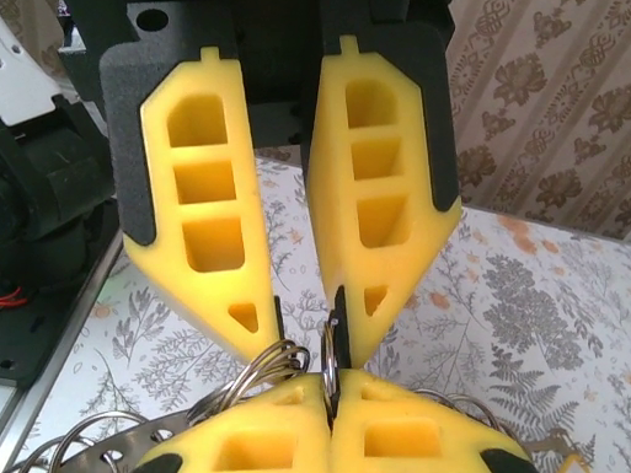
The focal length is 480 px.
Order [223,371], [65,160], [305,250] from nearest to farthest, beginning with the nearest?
1. [65,160]
2. [223,371]
3. [305,250]

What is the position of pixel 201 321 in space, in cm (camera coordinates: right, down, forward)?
(-2.1, 1.6, 9.1)

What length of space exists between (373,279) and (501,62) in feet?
1.921

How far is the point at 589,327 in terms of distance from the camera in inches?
20.59

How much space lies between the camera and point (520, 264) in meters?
0.575

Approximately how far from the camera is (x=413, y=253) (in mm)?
96

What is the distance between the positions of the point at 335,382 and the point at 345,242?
2.6 cm

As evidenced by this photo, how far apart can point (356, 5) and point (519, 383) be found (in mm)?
430

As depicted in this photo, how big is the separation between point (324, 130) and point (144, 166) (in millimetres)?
37

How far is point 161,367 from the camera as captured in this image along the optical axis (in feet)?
1.211

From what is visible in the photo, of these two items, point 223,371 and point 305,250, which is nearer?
point 223,371

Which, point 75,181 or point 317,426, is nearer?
point 317,426

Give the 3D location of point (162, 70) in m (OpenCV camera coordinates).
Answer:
(-0.029, -0.032, 0.092)

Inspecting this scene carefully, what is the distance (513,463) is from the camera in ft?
0.196

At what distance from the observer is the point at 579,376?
1.530 feet

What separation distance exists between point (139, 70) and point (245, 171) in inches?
1.10

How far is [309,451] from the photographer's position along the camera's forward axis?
2.52 inches

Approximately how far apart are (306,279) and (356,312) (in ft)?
1.243

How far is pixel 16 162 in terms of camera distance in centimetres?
28.5

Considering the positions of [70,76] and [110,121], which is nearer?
[110,121]

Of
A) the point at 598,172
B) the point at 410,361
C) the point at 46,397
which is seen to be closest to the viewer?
the point at 46,397

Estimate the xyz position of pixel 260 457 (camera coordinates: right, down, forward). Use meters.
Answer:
(-0.008, 0.033, 0.073)

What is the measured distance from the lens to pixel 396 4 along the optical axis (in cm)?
10.0
